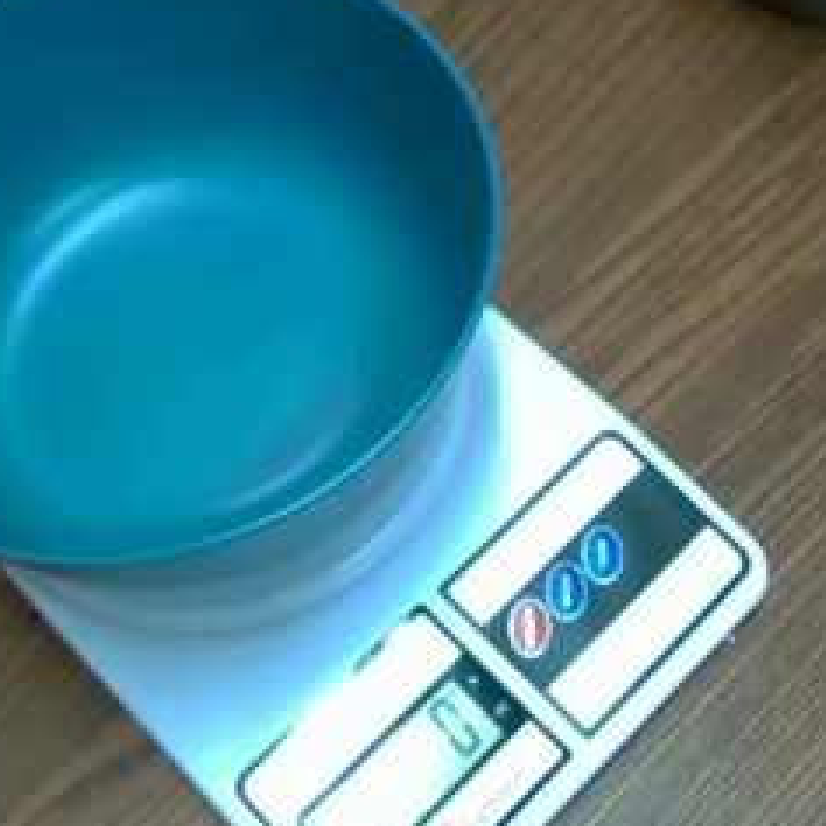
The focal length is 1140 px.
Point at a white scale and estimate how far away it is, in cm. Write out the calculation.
Pixel: (390, 687)
Opposite edges: (195, 782), (589, 389)
Size in the image = √((589 - 195)² + (782 - 389)²) = 556 px
True size ≈ 15.1 cm
Depth = focal length × true size / size in the image = 1140 × 15.1 / 556 = 31.0 cm
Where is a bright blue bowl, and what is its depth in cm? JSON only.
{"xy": [131, 250], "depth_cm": 32.4}
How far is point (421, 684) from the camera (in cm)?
29.6
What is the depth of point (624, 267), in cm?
36.4
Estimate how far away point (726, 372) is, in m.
0.35
